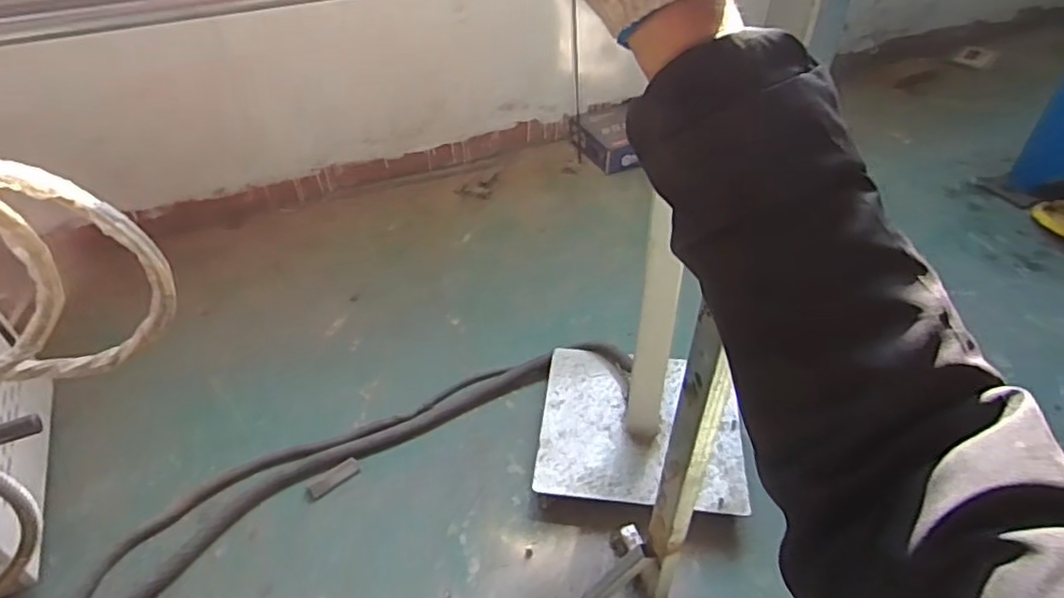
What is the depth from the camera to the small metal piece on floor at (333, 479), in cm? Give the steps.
Edges: (307, 495), (358, 462)
Real size across the view ≈ 11.9 cm
Apparent size = √((358 - 307)² + (495 - 462)²) = 61 px
Focal length ≈ 640 px
Distance = focal length · real size / apparent size = 640 · 11.9 / 61 = 124.9 cm
